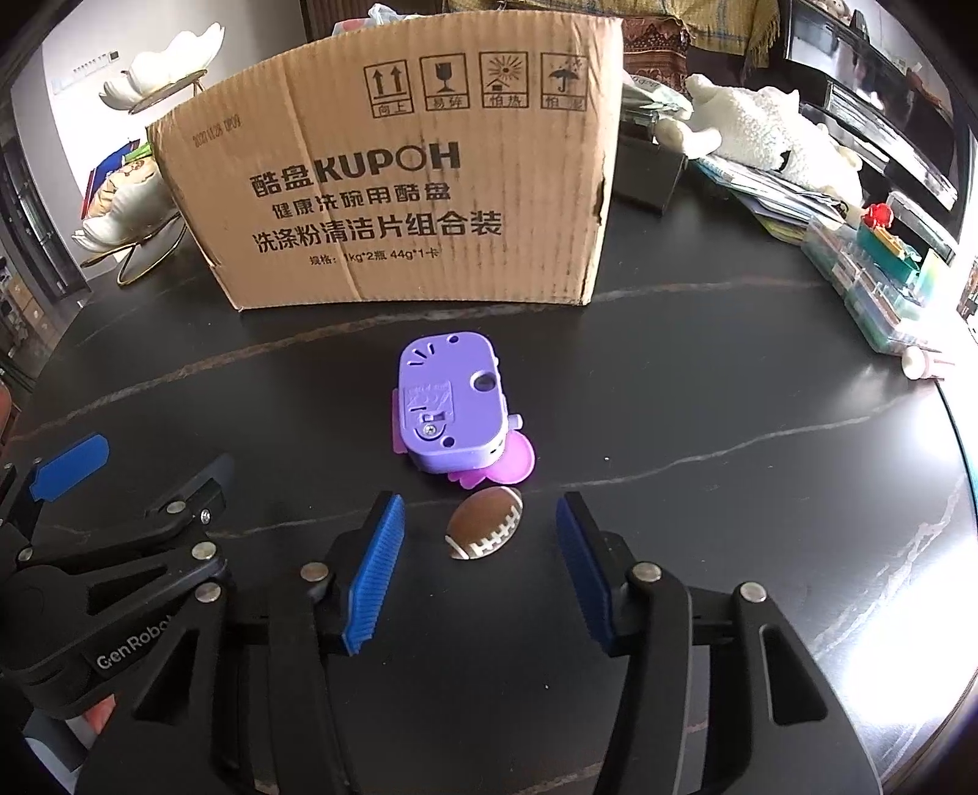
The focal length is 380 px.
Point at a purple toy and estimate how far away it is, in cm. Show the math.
Position in the image: (451, 403)
Edge pixels: (397, 410), (504, 396)
Size in pixels = √((504 − 397)² + (410 − 396)²) = 108 px
Real size ≈ 4.0 cm
Distance = focal length × real size ÷ size in pixels = 380 × 4.0 ÷ 108 = 14.1 cm
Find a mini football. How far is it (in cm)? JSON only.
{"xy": [485, 523], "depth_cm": 12.1}
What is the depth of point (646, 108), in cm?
25.5
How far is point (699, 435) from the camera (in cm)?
15.1
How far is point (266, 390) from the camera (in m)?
0.18
